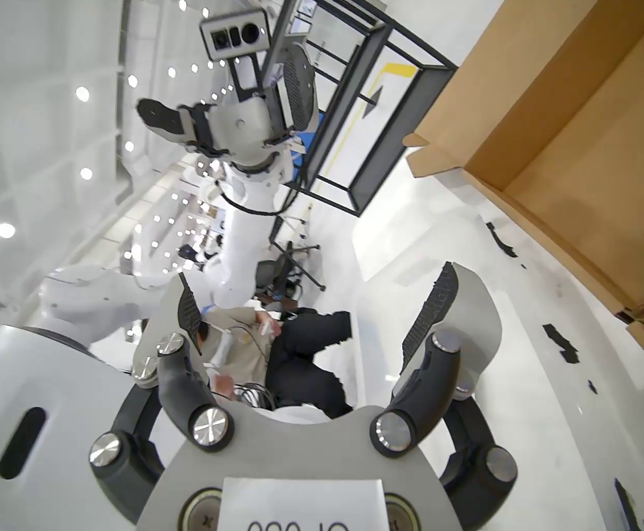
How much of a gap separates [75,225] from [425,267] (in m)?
5.071

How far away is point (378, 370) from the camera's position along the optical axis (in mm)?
306

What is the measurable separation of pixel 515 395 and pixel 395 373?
0.387 ft

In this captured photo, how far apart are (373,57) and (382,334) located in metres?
1.200

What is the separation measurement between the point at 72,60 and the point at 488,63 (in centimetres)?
448.8

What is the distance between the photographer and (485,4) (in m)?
1.414

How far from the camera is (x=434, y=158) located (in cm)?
37.6

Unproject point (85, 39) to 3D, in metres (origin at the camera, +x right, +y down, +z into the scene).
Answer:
(-2.885, -2.772, 2.612)

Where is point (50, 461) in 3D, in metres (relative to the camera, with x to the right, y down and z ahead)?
(-0.268, 0.195, 0.215)

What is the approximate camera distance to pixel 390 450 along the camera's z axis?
0.175ft

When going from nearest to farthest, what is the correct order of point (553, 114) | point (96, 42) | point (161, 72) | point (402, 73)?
point (553, 114) < point (402, 73) < point (96, 42) < point (161, 72)

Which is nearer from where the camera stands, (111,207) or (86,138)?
(86,138)

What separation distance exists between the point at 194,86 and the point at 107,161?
2299mm

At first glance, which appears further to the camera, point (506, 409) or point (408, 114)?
point (408, 114)

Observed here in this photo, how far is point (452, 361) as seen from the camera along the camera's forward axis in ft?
0.236

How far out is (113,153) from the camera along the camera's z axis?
3673mm

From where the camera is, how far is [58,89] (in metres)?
2.571

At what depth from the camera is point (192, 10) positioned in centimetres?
383.0

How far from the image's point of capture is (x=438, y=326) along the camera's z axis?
8.3 centimetres

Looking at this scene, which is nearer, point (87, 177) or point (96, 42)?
point (96, 42)

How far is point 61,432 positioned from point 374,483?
363mm

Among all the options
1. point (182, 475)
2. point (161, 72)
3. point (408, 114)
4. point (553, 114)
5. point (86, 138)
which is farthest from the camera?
point (161, 72)

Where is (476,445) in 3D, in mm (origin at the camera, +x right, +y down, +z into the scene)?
(44, 52, 72)
